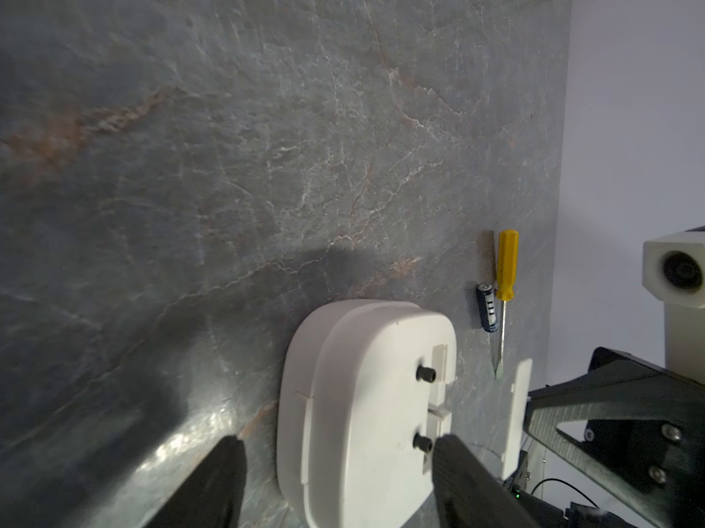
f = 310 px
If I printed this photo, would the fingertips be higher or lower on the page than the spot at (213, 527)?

Higher

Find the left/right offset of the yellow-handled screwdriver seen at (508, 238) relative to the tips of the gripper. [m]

Right by 0.168 metres

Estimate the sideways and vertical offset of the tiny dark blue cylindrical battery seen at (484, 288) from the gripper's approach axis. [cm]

Right by 13.6 centimetres; down by 5.1 centimetres

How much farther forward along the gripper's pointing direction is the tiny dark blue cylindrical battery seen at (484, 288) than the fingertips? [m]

0.186 metres

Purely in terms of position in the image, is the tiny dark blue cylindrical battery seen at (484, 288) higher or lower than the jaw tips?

Higher

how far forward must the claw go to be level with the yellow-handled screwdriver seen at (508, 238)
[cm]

22.2 centimetres

